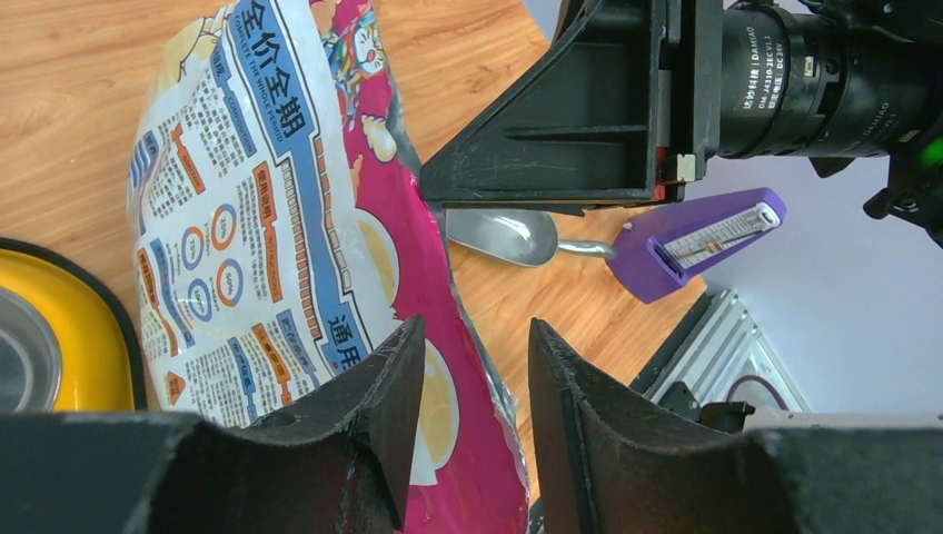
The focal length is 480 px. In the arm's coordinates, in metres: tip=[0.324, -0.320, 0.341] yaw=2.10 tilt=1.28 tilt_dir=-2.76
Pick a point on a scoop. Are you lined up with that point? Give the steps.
Scoop: pixel (512, 234)
Going straight down, the gripper lands at: (454, 337)
Gap right in the picture ~ 0.209 m
Gap up in the picture ~ 0.208 m
Picture right, in the arm's axes = (cos(yaw), sin(yaw)) = (cos(2.10), sin(2.10)) = (-0.505, 0.863)
Picture up, in the arm's axes = (-sin(yaw), cos(yaw)) = (-0.863, -0.505)
Move = gap right * picture right + gap up * picture up = 0.209 * (-0.505, 0.863) + 0.208 * (-0.863, -0.505) = (-0.285, 0.075) m
New position = tip + move = (0.324, -0.320) + (-0.285, 0.075) = (0.039, -0.245) m
Distance to move = sqrt((-0.285)**2 + 0.075**2) = 0.295 m
Lined up (within 0.02 m)? 0.295 >= 0.02, so no
